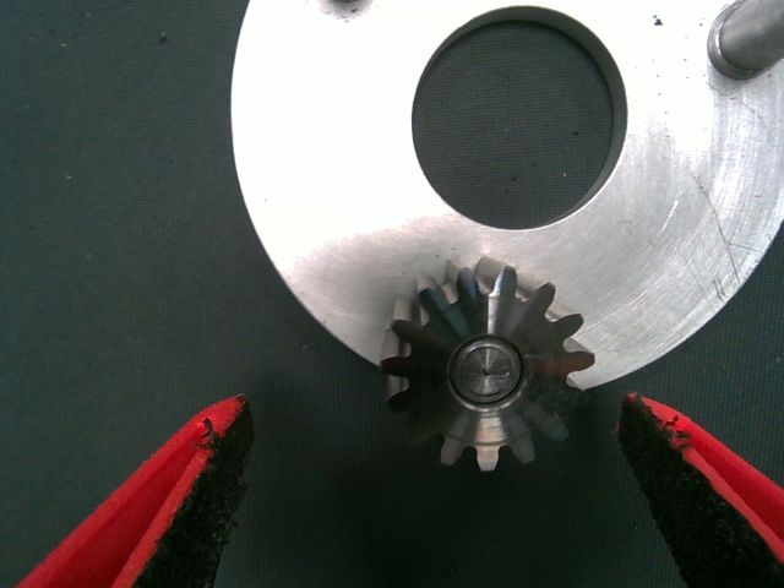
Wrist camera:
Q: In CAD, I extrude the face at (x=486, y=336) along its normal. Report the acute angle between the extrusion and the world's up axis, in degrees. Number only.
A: 8
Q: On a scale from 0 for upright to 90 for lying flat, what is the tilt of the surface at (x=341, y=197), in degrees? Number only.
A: 89
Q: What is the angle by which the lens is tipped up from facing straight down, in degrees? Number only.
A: 8
